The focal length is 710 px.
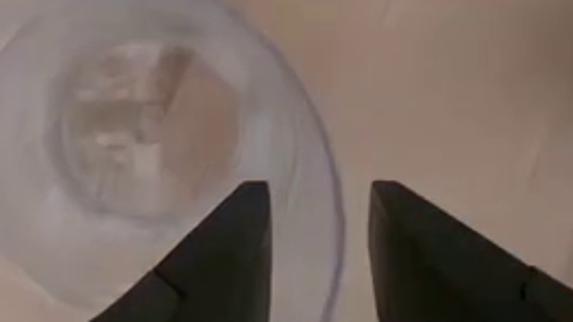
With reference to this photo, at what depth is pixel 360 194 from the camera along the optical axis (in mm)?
187

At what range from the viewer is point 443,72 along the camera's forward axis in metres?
0.181

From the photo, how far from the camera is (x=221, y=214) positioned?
9.3cm

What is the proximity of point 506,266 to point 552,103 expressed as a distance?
0.117 meters

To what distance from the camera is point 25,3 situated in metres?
0.170

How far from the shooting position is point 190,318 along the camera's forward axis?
66 mm

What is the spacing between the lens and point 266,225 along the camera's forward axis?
9.3 centimetres

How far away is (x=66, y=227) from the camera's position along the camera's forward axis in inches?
7.26

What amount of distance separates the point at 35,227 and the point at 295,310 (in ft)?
0.233

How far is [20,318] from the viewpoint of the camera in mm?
189

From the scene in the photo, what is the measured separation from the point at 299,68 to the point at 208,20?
0.026m

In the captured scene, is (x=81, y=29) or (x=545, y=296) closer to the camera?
(x=545, y=296)

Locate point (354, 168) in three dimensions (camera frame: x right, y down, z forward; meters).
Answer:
(0.017, 0.002, 0.185)

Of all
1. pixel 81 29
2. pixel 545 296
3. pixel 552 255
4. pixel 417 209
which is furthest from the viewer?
pixel 552 255

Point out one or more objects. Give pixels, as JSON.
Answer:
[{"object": "tiny clear cup", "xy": [83, 162]}]

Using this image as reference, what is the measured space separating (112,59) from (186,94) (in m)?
0.020

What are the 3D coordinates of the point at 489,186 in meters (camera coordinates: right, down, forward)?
(0.053, 0.006, 0.188)
